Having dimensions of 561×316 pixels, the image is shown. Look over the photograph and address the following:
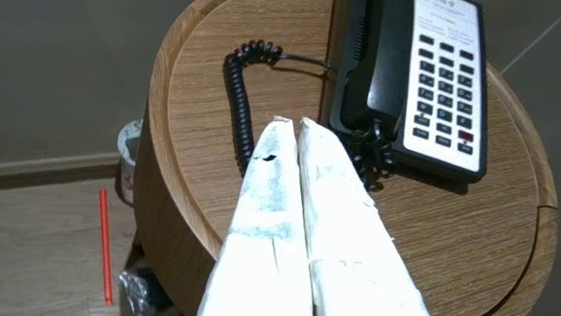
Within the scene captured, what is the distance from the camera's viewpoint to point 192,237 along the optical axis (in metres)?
0.356

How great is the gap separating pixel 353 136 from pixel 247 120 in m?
0.089

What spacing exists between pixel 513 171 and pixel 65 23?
0.562 meters

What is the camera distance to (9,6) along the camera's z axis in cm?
57.2

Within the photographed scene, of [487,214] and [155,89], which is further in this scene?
[487,214]

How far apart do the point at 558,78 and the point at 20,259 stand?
109.3 cm

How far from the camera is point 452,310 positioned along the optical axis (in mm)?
404

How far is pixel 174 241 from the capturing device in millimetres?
385

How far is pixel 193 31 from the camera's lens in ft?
1.504

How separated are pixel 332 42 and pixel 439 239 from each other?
206mm

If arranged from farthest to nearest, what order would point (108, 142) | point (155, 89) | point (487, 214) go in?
1. point (108, 142)
2. point (487, 214)
3. point (155, 89)

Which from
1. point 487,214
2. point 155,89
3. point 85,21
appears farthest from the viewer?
point 85,21

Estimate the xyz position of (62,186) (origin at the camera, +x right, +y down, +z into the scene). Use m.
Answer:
(-0.465, 0.061, 1.007)

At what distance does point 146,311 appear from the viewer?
89.6 cm

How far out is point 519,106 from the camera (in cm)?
55.2

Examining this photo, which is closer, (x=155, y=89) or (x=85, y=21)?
(x=155, y=89)

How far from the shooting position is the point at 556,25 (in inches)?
38.54

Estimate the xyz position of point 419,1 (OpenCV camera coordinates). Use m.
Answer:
(0.138, -0.157, 0.499)

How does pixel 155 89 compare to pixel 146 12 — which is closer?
pixel 155 89

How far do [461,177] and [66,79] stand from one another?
1.888 feet

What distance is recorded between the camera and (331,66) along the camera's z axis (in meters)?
0.446

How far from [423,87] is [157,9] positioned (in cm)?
38.0

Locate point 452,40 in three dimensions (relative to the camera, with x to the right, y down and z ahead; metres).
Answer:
(0.167, -0.115, 0.491)
